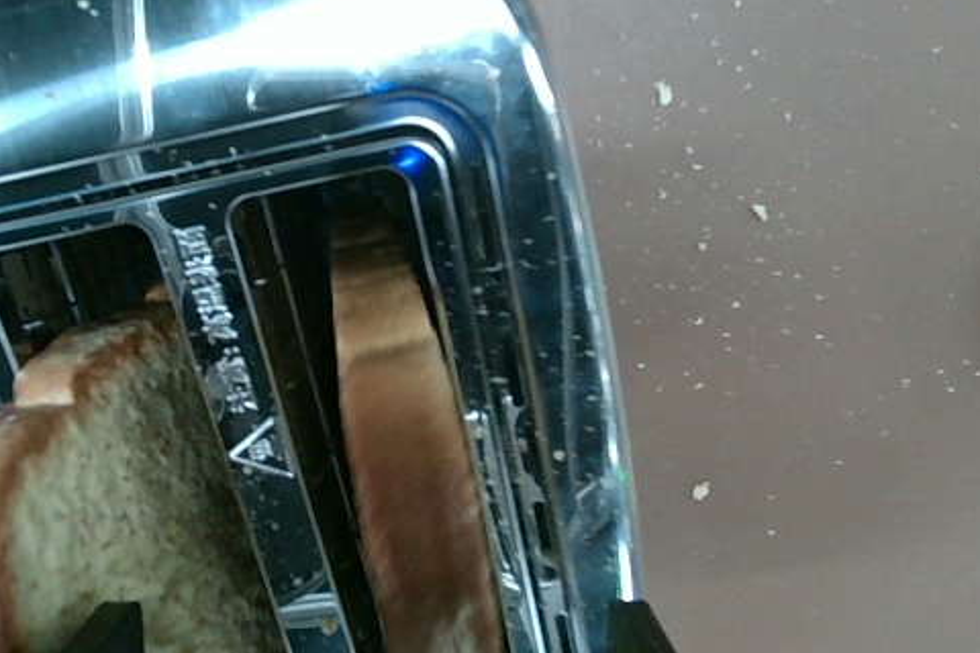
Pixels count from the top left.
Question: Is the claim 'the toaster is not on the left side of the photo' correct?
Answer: no

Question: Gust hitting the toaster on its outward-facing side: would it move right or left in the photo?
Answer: right

